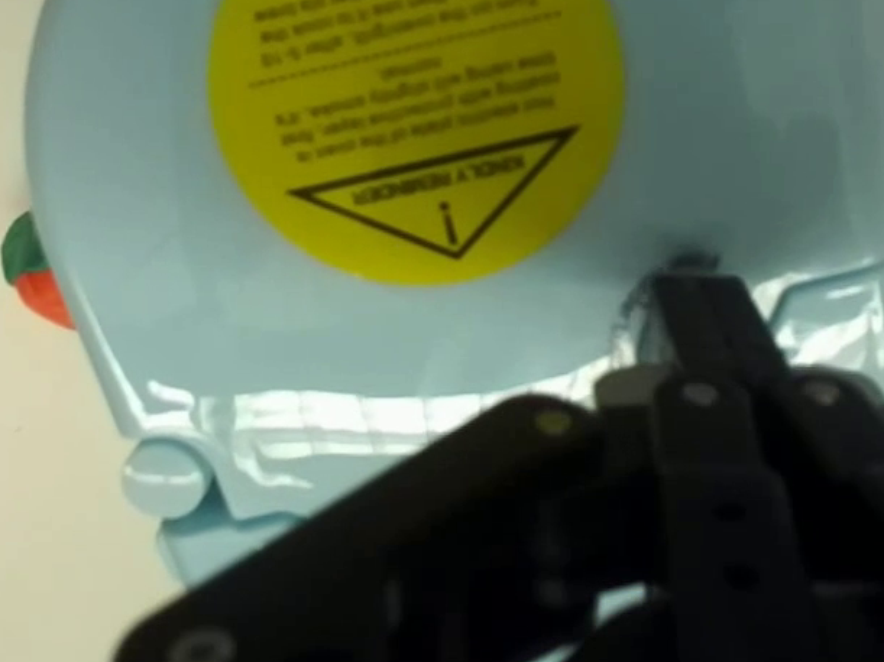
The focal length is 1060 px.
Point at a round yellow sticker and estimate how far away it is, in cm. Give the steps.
Pixel: (420, 80)
Edge pixels: (209, 80), (622, 80)
Apparent size = 622 - 209 = 413 px
True size ~ 6.4 cm
Depth = focal length * true size / apparent size = 1060 * 6.4 / 413 = 16.4 cm
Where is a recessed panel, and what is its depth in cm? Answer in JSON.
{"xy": [841, 317], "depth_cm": 17.9}
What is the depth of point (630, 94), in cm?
16.6
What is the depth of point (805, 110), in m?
0.17
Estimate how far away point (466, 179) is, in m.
0.17
